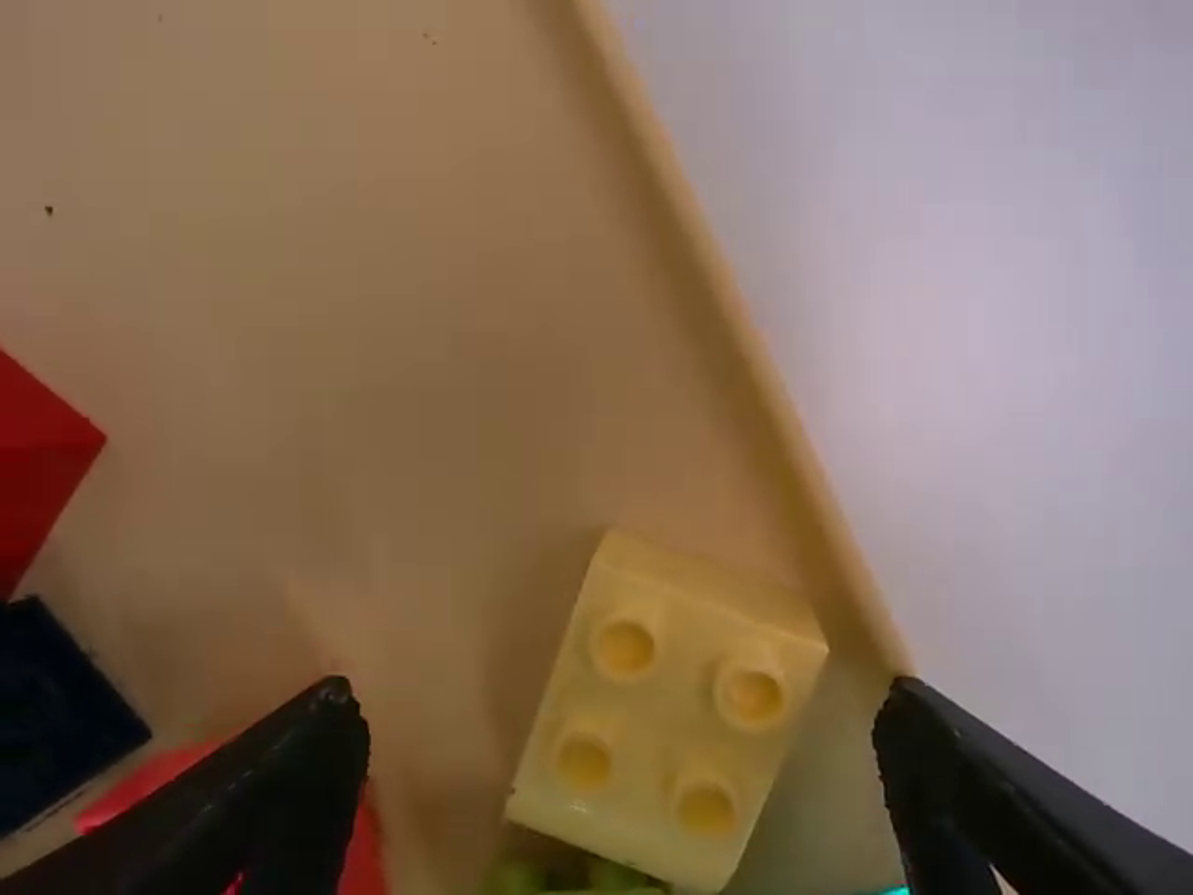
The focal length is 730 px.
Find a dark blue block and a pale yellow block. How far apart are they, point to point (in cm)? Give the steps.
Dark blue block: at (54, 709), depth ≈ 11.2 cm
Pale yellow block: at (662, 728), depth ≈ 9.3 cm
Offset across the image ≈ 9.3 cm
Depth offset = 11.2 - 9.3 = 1.9 cm
Total distance = sqrt(offset across the image^2 + depth offset^2) = sqrt(9.3^2 + 1.9^2) = 9.5 cm
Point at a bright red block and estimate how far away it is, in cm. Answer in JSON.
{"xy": [28, 468], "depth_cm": 10.9}
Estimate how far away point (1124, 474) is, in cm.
10.3
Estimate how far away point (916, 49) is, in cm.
9.9
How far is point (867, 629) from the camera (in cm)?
10.6
